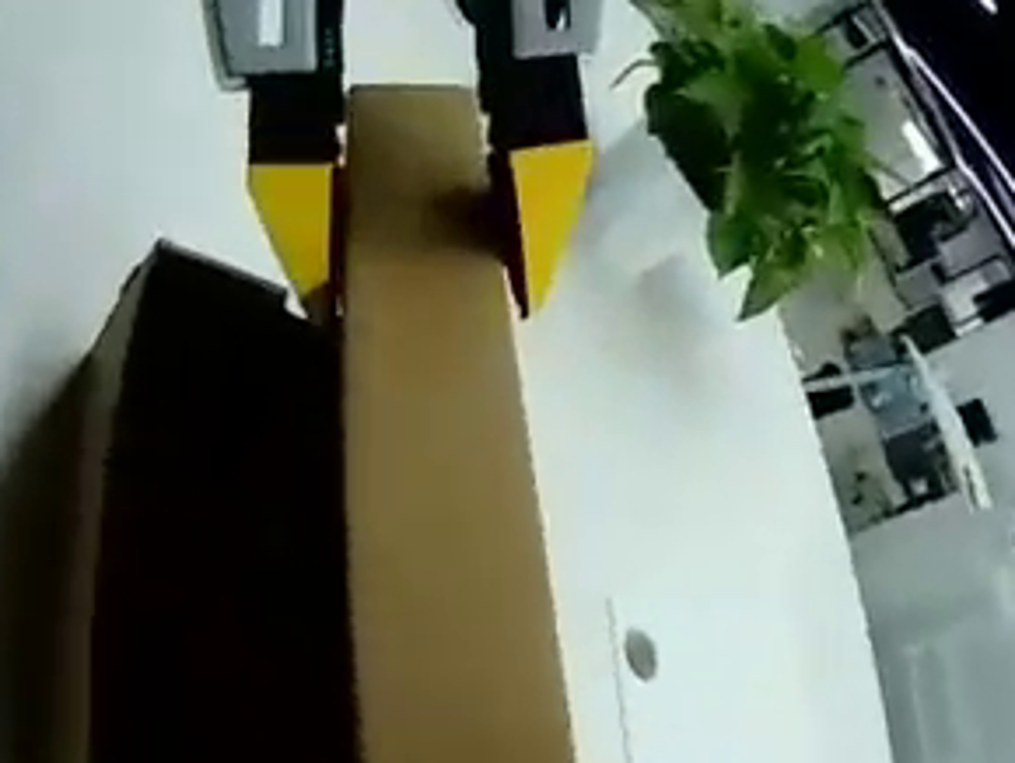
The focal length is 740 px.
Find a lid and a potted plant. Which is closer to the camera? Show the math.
Lid: at (456, 659), depth ≈ 13.4 cm
Potted plant: at (771, 134), depth ≈ 59.1 cm
Compare the depths: 13.4 < 59.1
Closer: lid
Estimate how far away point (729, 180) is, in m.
0.58
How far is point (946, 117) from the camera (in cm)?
472.6
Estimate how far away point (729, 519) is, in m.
0.72
